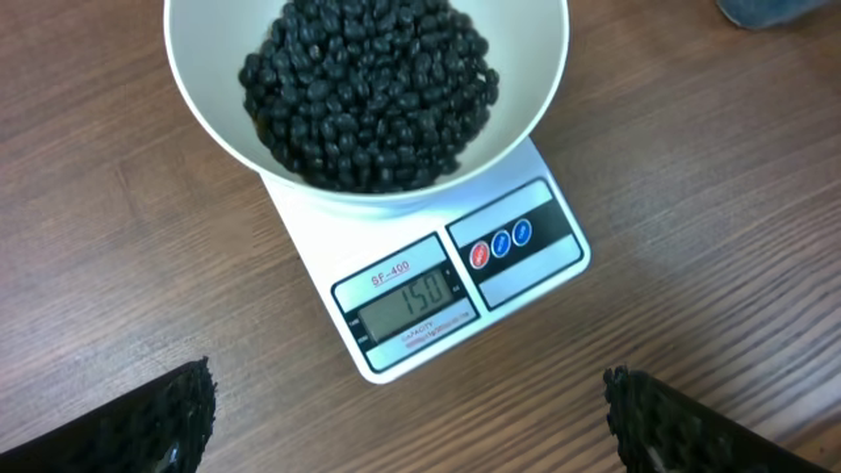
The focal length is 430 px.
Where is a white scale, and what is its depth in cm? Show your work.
Location: (425, 273)
Endpoints: (316, 287), (547, 168)
Size in pixels = √((547 - 316)² + (287 - 168)²) = 260 px
True size ≈ 15.2 cm
Depth = focal length · true size / size in pixels = 430 · 15.2 / 260 = 25.1 cm
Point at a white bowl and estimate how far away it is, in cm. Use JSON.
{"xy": [214, 28], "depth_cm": 20.0}
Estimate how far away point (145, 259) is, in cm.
25.3
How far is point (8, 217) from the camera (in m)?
0.252
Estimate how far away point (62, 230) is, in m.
0.252
